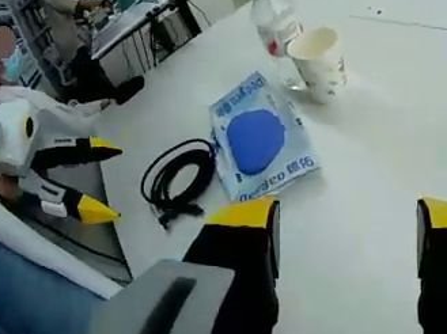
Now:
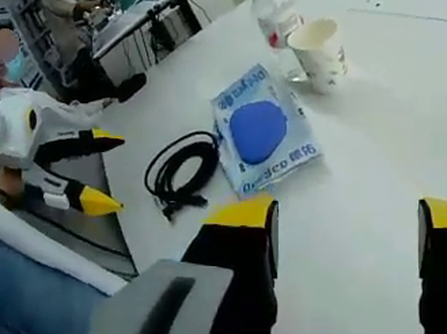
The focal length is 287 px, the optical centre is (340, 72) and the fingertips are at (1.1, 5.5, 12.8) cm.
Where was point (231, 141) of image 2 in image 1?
[228, 150]
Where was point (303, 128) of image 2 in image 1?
[301, 139]
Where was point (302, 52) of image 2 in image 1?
[301, 61]
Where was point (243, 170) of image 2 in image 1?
[240, 180]
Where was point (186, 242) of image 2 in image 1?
[187, 242]
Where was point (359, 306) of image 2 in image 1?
[356, 312]
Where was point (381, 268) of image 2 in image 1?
[378, 274]
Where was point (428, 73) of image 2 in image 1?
[429, 85]
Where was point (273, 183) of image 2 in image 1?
[270, 195]
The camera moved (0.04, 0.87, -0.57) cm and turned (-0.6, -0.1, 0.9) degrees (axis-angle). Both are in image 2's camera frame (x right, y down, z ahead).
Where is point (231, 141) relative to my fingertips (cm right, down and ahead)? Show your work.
In image 1: (228, 150)
Lens distortion: too large to triangulate
Depth by eye ≈ 34.4 cm
Right of the camera ≈ -14.1 cm
Down from the camera ≈ 9.0 cm
Offset = (right, down, depth) − fingertips = (-14.1, 9.0, 34.4) − (1.1, 5.5, 12.8) = (-15.2, 3.5, 21.6) cm
Would the fingertips close on that exact spot? no
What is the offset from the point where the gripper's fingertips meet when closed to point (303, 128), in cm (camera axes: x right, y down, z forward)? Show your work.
In image 1: (301, 139)
Lens distortion: small
With the camera's turn undone = (301, 139) rotated by (0.6, 0.1, -0.9) degrees = (303, 136)
Parallax in y = 136 − 128 = 8 px, too small to triangulate
Depth by eye ≈ 32.4 cm
Right of the camera = (x − centre x) × depth ÷ focal length = (303 − 340) × 32.4 ÷ 287 = -4.2 cm
Down from the camera = (y − centre y) × depth ÷ focal length = (128 − 72) × 32.4 ÷ 287 = 6.3 cm
Offset = (right, down, depth) − fingertips = (-4.2, 6.3, 32.4) − (1.1, 5.5, 12.8) = (-5.3, 0.8, 19.6) cm
Would the fingertips close on that exact spot? no
